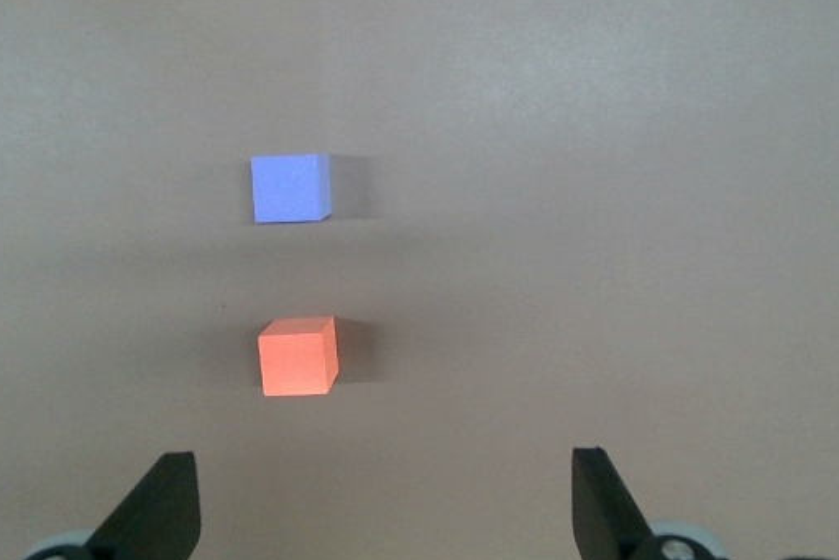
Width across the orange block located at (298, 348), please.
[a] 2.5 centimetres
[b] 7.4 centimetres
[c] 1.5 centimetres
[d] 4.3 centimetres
b
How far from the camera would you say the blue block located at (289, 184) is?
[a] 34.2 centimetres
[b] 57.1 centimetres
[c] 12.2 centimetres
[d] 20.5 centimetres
b
